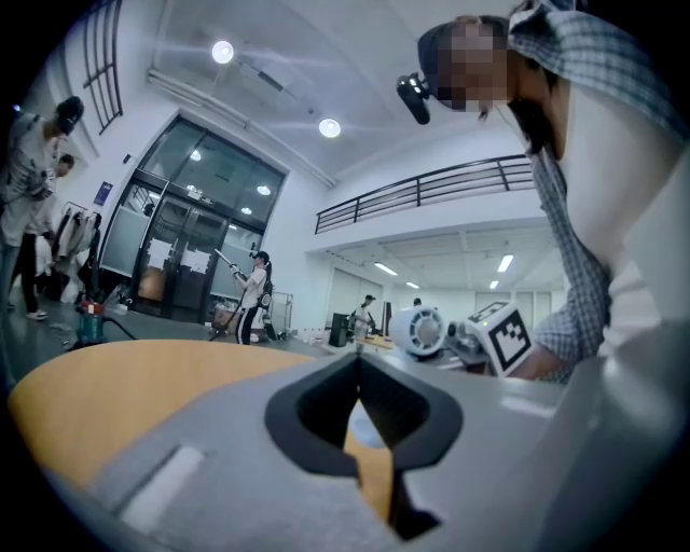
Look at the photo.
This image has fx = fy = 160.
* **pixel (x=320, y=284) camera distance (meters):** 3.10
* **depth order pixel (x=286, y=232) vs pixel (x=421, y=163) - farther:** pixel (x=286, y=232)
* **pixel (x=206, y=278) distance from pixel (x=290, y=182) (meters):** 2.14
